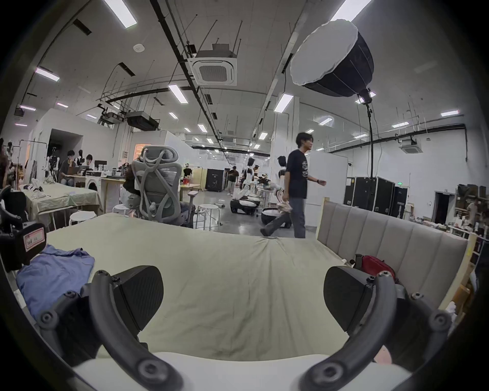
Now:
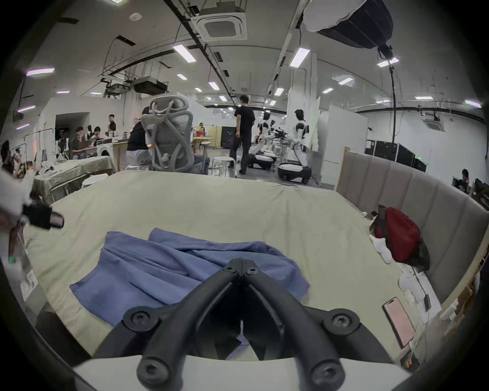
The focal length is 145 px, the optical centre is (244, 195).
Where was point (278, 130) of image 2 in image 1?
[261, 177]
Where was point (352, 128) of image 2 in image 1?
[332, 170]
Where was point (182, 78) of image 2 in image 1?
[173, 117]
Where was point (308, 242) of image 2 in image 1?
[289, 300]
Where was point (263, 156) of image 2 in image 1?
[247, 202]
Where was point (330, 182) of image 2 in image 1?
[313, 224]
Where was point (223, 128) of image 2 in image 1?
[208, 171]
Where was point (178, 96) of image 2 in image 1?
[168, 147]
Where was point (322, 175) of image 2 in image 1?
[305, 216]
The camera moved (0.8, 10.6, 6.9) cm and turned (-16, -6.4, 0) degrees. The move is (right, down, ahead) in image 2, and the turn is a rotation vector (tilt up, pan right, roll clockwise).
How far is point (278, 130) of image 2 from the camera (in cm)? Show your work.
Match in image 1: (261, 177)
Lens distortion: too large to triangulate
Depth by eye: about 262.0 cm
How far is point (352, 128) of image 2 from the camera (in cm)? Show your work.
Match in image 1: (332, 170)
Lens distortion: too large to triangulate
Depth by eye: about 225.8 cm
